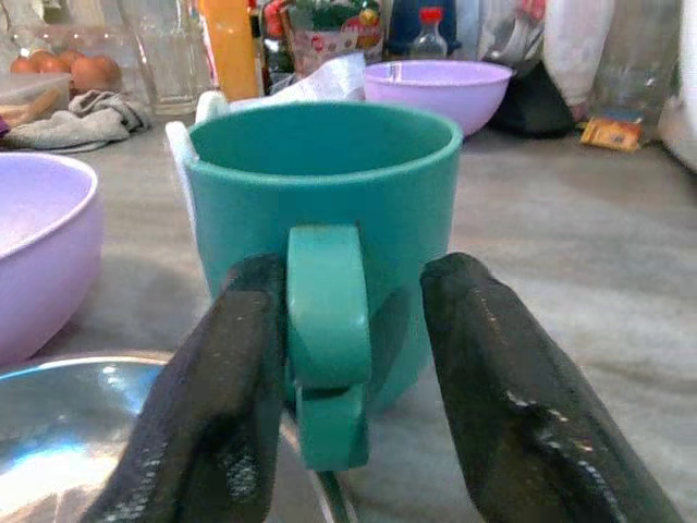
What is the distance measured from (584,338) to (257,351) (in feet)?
0.54

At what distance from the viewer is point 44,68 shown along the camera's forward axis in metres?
0.63

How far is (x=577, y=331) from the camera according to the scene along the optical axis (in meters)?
0.19

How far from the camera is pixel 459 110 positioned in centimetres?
38.2

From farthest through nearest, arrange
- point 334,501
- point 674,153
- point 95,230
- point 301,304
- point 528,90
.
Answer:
point 528,90 > point 674,153 > point 95,230 > point 334,501 > point 301,304

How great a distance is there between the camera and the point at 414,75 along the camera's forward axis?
474 millimetres

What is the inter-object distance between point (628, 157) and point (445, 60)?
22.2 centimetres

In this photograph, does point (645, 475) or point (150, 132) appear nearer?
point (645, 475)

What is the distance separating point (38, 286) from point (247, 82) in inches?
15.18

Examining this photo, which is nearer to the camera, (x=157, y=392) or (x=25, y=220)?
(x=157, y=392)

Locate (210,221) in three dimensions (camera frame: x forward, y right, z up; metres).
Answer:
(0.117, -0.036, 0.009)

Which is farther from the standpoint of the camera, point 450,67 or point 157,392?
point 450,67

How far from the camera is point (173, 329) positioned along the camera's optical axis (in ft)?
0.65

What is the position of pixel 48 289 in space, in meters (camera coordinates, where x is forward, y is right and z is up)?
(0.167, -0.112, -0.013)

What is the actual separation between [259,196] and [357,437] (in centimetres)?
5.7

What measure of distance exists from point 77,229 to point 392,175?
134mm

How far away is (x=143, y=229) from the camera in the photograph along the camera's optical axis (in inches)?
11.44

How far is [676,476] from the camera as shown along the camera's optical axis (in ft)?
0.42

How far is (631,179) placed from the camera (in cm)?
33.7

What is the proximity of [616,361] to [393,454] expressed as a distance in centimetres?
9.9

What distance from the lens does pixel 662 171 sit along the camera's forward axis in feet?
1.14

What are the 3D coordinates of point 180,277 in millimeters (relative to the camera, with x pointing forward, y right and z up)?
(237, -89, -12)

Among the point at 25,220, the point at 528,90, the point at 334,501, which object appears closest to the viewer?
the point at 334,501
